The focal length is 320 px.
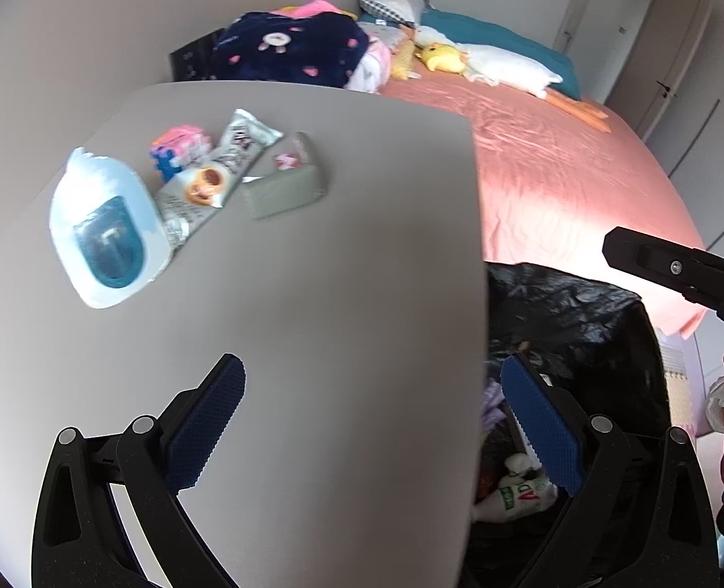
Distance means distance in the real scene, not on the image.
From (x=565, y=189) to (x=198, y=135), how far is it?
0.955m

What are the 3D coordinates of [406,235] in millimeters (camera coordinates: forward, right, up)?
(224, 32, 42)

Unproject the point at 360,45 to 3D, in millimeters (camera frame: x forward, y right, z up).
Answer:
(424, -8, 429)

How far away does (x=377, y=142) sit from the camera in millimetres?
280

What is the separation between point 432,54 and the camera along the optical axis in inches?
41.25

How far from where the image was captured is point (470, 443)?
0.156m

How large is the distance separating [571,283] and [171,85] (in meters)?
0.630

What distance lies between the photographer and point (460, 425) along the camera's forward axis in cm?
16.1

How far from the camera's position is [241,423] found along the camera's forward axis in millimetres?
149

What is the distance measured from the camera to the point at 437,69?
3.556ft

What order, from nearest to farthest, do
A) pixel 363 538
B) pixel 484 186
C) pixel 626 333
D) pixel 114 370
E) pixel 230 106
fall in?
pixel 363 538, pixel 114 370, pixel 230 106, pixel 626 333, pixel 484 186

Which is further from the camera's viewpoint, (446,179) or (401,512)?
(446,179)

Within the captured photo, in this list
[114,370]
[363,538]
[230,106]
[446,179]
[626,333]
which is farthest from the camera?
[626,333]

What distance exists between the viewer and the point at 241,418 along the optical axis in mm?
151

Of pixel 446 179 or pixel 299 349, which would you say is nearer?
pixel 299 349

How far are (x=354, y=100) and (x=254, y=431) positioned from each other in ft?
1.151

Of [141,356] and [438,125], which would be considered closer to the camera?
[141,356]

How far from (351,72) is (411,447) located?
554mm

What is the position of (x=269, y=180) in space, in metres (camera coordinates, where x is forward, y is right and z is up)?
(0.197, -0.063, 0.075)

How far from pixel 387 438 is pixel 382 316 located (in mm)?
73

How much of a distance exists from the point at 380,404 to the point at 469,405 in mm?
53

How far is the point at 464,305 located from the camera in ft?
0.659

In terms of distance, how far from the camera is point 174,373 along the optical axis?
6.15 inches
